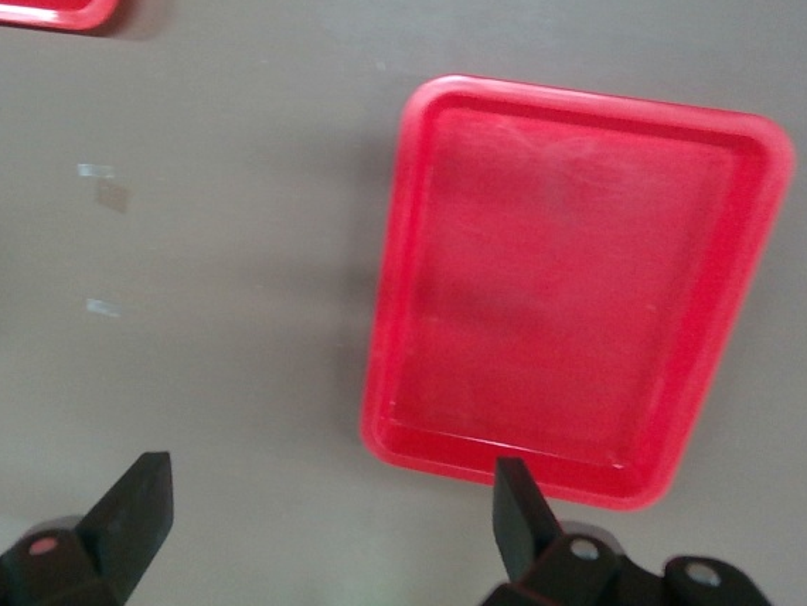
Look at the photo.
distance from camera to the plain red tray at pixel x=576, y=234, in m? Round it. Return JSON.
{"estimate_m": 0.43}
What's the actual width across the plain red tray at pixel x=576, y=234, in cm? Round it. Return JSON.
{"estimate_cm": 26}
